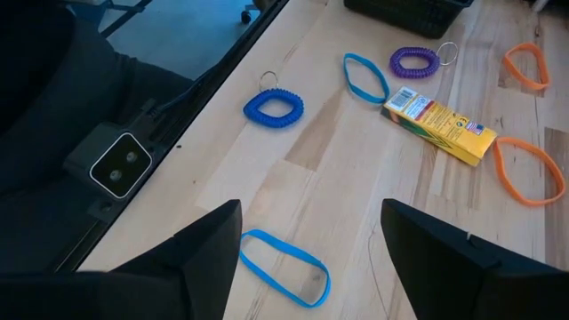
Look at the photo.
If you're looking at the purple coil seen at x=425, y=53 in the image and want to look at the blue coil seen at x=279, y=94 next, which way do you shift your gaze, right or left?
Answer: left
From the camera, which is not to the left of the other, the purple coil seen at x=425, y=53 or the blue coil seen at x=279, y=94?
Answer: the purple coil
